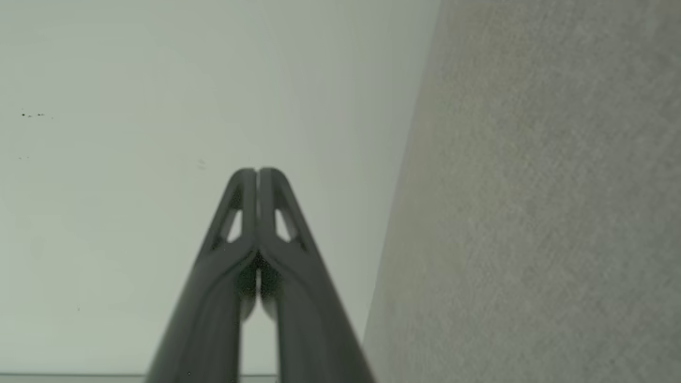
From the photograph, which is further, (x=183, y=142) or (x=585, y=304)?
(x=183, y=142)

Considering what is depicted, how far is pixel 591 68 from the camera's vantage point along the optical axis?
0.20 metres

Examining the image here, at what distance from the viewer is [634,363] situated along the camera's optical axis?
0.607ft

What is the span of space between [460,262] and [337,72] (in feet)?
1.22

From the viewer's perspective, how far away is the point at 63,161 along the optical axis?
1.971 feet

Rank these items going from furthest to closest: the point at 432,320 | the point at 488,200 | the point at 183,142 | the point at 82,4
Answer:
the point at 183,142, the point at 82,4, the point at 432,320, the point at 488,200

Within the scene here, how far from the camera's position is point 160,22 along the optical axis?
21.12 inches

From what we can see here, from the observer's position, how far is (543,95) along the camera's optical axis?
8.96 inches

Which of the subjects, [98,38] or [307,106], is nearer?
[98,38]

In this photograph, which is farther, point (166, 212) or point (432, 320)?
point (166, 212)

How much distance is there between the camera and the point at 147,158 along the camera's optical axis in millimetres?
624

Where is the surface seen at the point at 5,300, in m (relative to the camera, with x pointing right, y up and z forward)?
(-0.599, -0.202, 0.735)

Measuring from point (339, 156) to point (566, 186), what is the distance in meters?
0.49

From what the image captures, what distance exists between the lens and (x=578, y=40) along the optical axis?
0.20 m

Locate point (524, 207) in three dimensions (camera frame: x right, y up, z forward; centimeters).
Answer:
(8.9, -0.7, 24.5)

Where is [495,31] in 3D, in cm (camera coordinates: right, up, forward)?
(8.5, 9.0, 26.6)

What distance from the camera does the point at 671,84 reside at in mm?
166

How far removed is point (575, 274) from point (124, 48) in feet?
1.80

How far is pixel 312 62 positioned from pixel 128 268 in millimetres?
458

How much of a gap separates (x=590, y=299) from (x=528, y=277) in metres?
0.04

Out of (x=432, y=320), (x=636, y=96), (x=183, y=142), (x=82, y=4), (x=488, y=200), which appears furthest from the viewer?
(x=183, y=142)

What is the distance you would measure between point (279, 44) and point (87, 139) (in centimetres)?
30.1

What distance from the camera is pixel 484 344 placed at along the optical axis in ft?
0.94
